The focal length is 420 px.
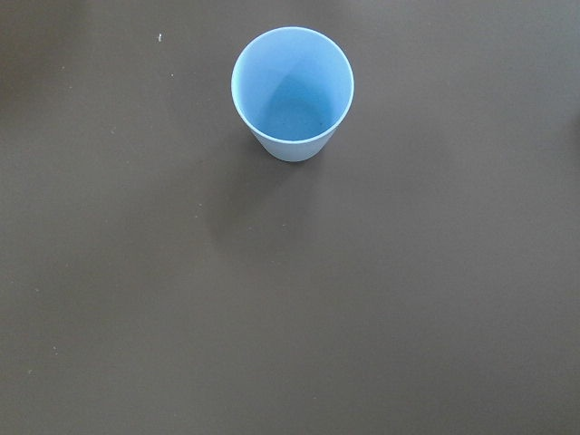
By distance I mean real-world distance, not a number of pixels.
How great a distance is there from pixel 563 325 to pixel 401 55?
0.248 meters

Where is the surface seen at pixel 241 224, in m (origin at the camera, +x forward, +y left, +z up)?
(0.334, 0.039, -0.003)

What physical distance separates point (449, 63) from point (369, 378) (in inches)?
10.28

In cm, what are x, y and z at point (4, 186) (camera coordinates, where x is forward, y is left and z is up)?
(34.2, 23.3, 2.8)

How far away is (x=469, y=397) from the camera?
0.310 metres

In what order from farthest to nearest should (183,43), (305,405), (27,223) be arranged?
(183,43), (27,223), (305,405)

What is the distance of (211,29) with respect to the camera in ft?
1.182

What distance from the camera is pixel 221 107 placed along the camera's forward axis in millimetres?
349

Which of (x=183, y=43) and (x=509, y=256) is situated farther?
(x=183, y=43)

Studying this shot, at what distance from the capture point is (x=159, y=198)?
0.338 metres

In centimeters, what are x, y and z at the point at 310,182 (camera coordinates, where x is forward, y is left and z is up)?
(33.8, -1.6, 3.0)

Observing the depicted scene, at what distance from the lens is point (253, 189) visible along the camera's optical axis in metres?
0.338

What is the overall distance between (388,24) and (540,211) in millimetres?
198

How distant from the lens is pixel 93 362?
0.319m

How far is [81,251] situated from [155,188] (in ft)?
0.250

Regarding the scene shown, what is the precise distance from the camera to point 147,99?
0.351 meters

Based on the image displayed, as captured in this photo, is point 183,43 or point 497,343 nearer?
point 497,343

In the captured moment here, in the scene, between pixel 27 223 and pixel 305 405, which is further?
pixel 27 223

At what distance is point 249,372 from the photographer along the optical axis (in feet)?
1.037

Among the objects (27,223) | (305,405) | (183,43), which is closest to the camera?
(305,405)

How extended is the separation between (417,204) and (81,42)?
31.4cm

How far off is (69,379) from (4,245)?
0.118 meters

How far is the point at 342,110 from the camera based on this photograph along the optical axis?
277 mm
